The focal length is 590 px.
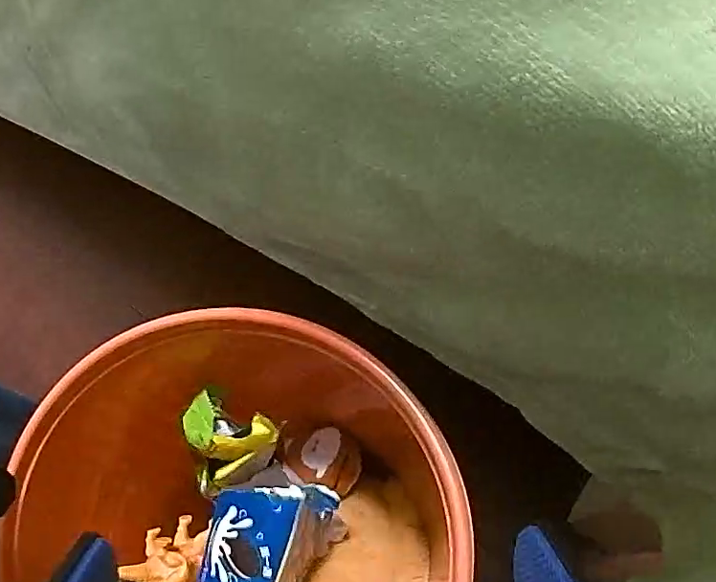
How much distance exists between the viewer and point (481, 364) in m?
0.25

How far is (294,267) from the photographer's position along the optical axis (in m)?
0.30

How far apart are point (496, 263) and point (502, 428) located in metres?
0.38

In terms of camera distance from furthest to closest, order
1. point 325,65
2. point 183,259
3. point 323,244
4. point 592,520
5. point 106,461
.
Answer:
point 183,259
point 592,520
point 106,461
point 323,244
point 325,65

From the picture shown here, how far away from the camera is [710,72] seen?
8.4 centimetres

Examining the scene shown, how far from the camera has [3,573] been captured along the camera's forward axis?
0.23 meters

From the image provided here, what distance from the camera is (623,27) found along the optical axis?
3.64 inches

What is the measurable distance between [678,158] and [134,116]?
24.4cm

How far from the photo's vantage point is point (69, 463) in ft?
0.94

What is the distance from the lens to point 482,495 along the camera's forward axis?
491 millimetres

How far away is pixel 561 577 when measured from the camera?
0.09 m

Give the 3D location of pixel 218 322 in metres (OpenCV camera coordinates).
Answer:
(-0.066, 0.014, 0.273)

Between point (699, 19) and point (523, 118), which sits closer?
point (699, 19)

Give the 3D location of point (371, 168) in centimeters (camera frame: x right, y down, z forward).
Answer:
(0.5, -3.8, 18.0)

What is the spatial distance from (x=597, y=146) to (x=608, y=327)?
6.7 cm

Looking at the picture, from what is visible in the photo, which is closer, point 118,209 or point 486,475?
point 486,475

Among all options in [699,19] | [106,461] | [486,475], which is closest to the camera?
[699,19]

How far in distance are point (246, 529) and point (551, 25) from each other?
0.898ft

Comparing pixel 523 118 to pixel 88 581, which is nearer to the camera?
pixel 88 581

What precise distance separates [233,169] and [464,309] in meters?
0.11

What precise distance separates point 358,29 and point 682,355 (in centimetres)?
11.8

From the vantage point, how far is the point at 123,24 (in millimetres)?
201

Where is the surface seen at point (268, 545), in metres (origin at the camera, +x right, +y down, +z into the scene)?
(-0.046, 0.131, 0.283)
